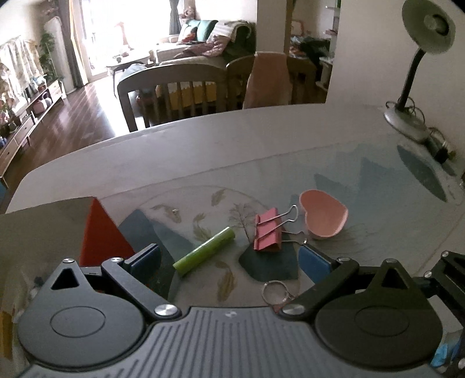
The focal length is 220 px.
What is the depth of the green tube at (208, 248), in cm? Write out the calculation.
True span ≈ 8.1 cm
Edge pixels: (176, 271), (233, 231)
Span in the image = √((233 - 176)² + (271 - 231)²) = 70 px
Depth = focal length × true span / span in the image = 220 × 8.1 / 70 = 25.5 cm
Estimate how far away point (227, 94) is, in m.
0.836
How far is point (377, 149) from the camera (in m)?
0.405
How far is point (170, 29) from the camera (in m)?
3.359
